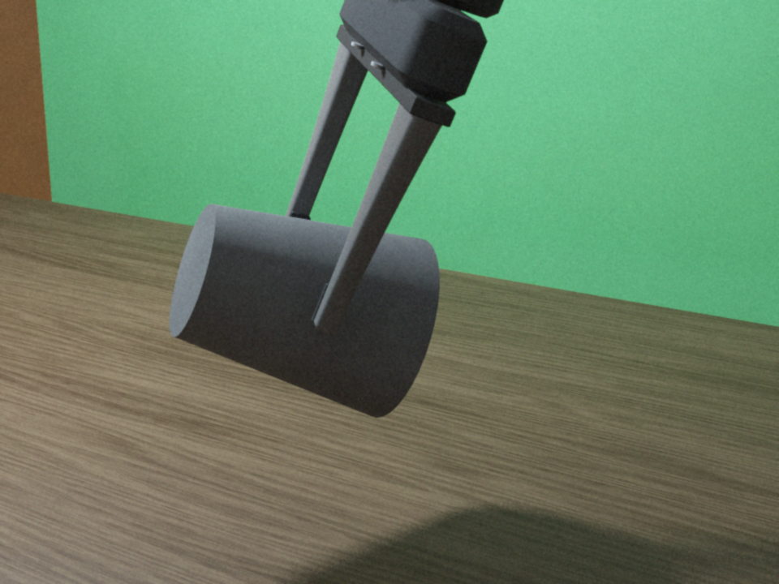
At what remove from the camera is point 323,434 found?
586mm

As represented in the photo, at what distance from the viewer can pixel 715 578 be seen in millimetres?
454

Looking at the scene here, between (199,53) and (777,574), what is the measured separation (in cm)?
80.6

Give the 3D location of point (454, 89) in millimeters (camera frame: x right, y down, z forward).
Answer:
(21, -66, 382)

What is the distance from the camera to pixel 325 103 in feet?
1.580

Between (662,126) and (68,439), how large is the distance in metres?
0.511

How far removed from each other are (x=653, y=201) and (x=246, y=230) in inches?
20.97

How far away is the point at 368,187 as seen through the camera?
1.320 feet

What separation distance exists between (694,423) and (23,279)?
1.633 feet

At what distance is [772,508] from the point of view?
51.2 centimetres

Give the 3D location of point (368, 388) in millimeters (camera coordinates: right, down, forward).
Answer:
(-8, 37, 448)

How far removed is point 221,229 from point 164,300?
1.274ft

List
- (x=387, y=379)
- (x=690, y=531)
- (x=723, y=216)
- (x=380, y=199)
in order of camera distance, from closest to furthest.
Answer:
(x=380, y=199) < (x=387, y=379) < (x=690, y=531) < (x=723, y=216)

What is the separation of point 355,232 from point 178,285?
0.094 meters

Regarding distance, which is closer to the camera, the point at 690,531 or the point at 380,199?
the point at 380,199

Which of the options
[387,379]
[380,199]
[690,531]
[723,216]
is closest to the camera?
[380,199]

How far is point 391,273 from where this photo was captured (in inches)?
17.44

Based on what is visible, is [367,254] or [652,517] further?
[652,517]

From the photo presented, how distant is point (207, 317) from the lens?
427 millimetres

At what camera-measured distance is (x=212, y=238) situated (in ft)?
1.402

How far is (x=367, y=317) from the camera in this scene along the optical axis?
43.6 centimetres

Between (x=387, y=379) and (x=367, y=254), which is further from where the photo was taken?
(x=387, y=379)

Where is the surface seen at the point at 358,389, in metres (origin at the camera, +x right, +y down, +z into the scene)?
(-0.012, 0.037, 0.449)
